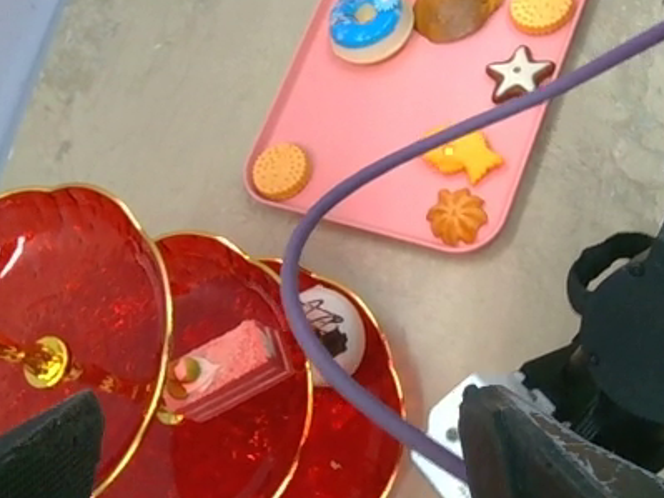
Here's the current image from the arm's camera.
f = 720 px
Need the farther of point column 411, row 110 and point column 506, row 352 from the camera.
point column 411, row 110

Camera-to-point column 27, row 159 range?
about 708 millimeters

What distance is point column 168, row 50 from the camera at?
about 692 millimeters

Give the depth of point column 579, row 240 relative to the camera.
about 483 millimeters

